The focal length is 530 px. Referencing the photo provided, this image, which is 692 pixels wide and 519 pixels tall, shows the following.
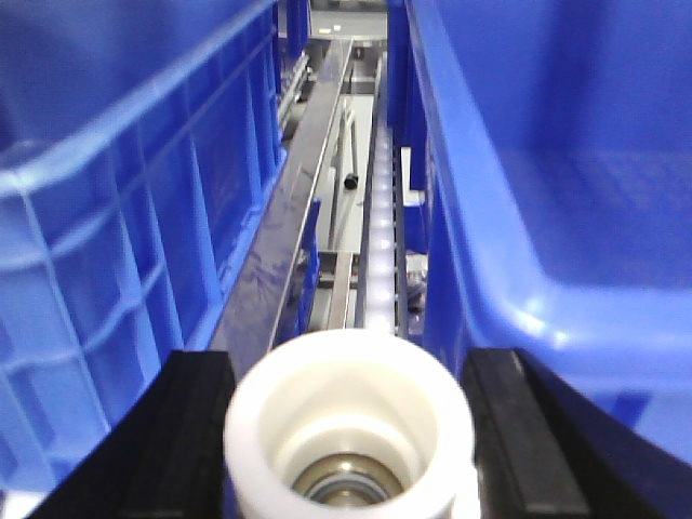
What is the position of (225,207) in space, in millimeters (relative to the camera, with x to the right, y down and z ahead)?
(-87, -25, 386)

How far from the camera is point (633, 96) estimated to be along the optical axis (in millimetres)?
491

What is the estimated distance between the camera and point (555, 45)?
478 mm

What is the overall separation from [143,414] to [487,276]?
0.09 meters

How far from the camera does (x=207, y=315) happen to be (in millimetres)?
339

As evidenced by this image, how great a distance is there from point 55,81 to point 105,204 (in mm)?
400

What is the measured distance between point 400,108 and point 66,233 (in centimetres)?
43.6

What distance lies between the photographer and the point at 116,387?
240 millimetres

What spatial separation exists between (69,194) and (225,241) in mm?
195

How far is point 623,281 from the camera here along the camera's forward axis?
0.38m

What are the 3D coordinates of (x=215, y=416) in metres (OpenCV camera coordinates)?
(-0.022, 0.030, 0.090)

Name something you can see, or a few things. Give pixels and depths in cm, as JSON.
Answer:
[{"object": "bin-flanked roller rail", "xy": [378, 249], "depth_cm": 44.7}]

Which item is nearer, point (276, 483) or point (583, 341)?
point (276, 483)

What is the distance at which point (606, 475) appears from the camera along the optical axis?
0.221ft

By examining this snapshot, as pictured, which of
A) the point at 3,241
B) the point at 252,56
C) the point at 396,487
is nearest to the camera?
the point at 396,487

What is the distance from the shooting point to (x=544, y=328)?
0.413 ft

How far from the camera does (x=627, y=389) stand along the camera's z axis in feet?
0.43

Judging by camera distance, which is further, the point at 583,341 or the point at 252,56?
the point at 252,56
